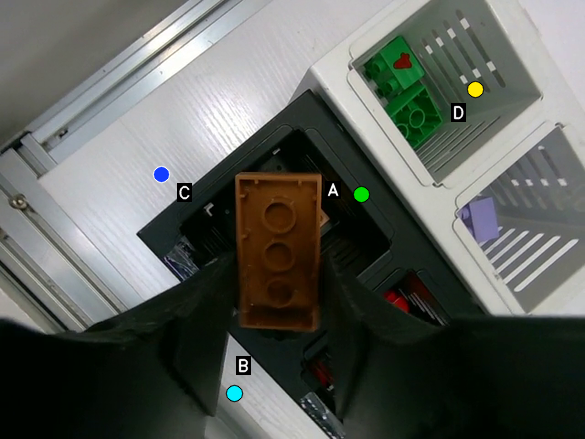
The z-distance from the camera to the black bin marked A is 18 cm.
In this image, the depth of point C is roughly 29 cm.
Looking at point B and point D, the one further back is point B.
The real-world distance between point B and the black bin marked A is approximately 23 cm.
